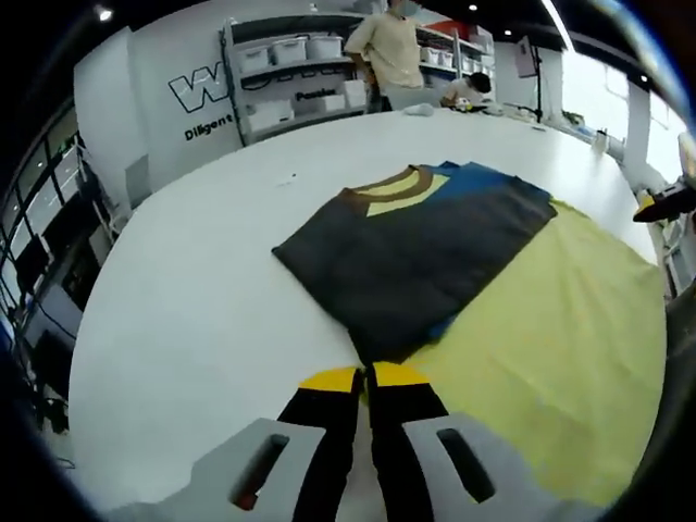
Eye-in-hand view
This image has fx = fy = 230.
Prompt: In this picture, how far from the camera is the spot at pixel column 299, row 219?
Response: 25.4 cm

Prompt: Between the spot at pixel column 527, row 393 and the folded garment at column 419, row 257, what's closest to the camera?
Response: the spot at pixel column 527, row 393

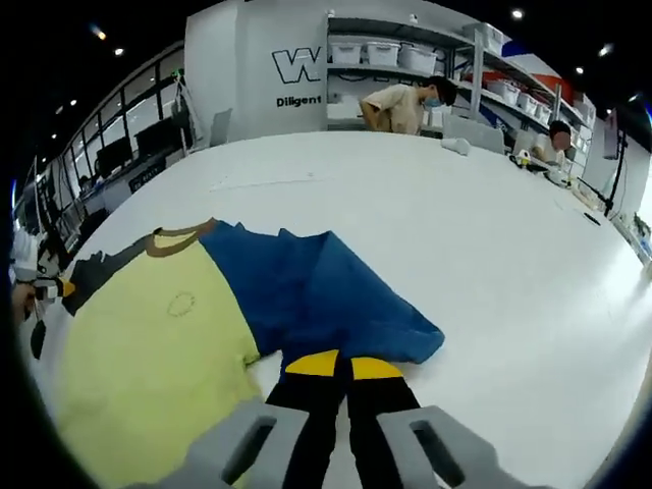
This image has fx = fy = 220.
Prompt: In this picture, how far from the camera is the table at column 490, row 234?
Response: 25.4 cm

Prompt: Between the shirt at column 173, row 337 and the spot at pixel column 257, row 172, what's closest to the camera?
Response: the shirt at column 173, row 337

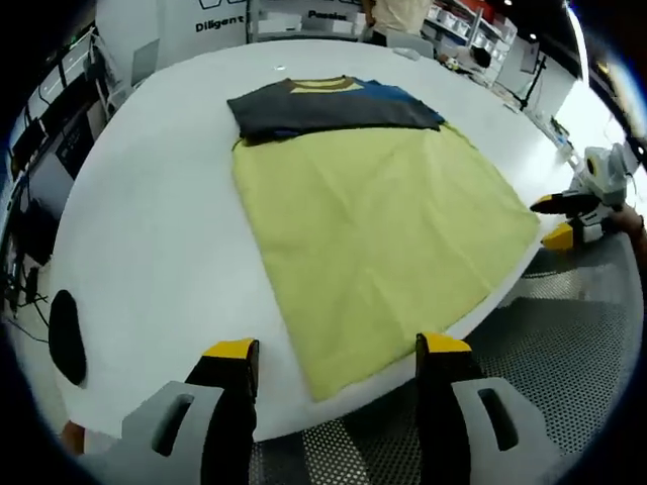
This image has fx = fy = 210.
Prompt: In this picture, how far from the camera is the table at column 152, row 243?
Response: 13.7 cm

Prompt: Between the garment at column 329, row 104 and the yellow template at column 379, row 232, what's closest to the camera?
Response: the yellow template

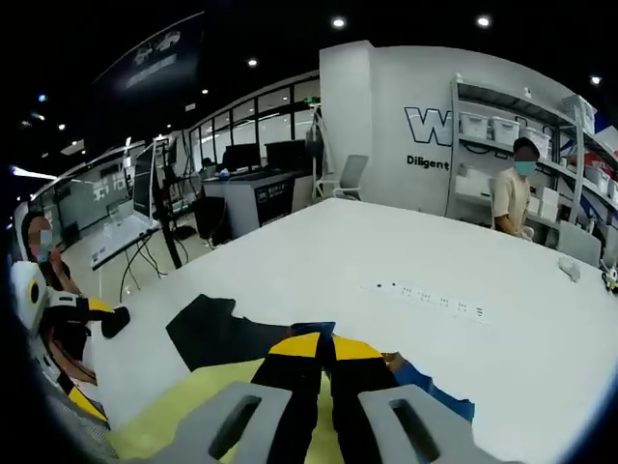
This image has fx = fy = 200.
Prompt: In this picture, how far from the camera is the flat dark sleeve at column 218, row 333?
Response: 28.6 cm

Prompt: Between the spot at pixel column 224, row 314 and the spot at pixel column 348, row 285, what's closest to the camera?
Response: the spot at pixel column 224, row 314

